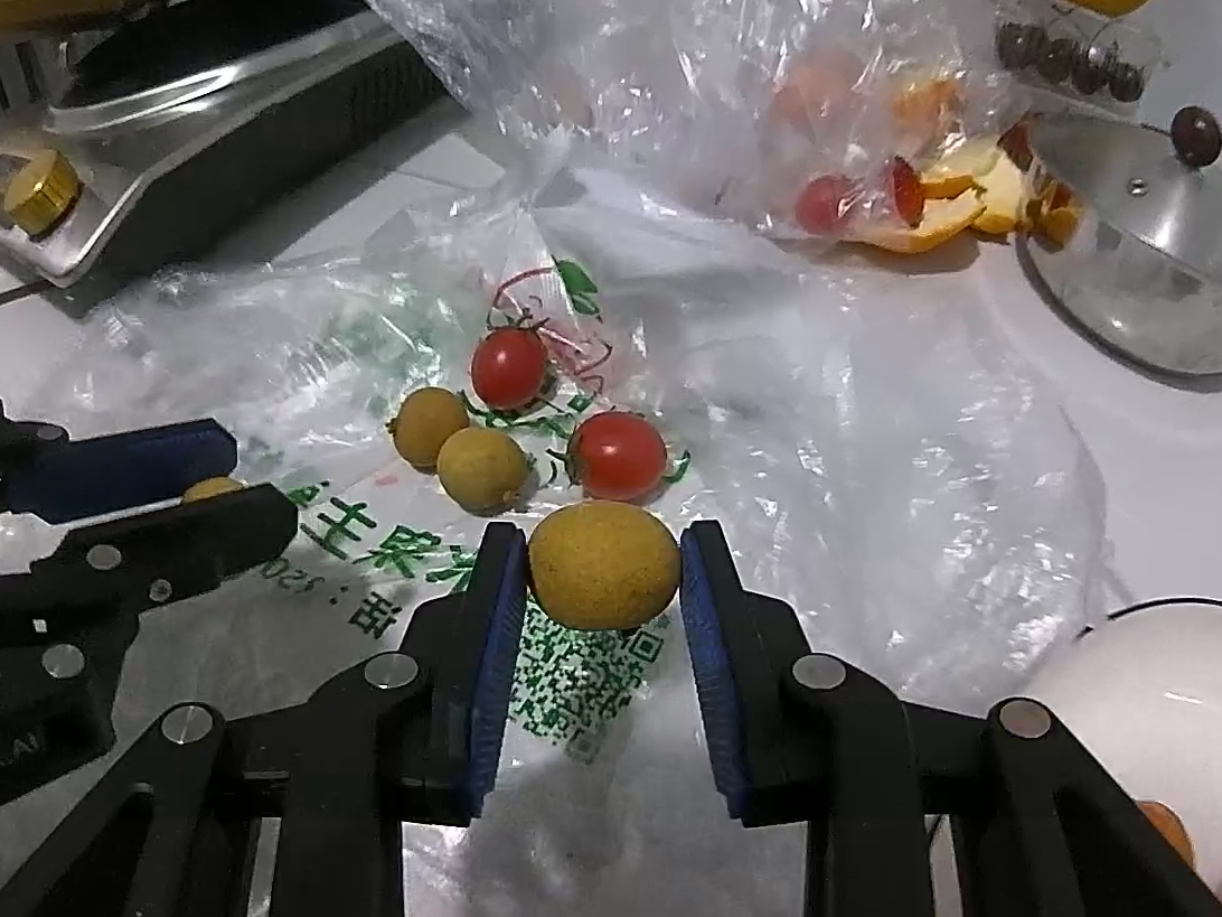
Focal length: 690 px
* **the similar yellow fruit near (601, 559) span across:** 2.5 centimeters
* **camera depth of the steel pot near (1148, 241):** 21.1 centimeters
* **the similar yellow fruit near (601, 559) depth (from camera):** 10.8 centimeters
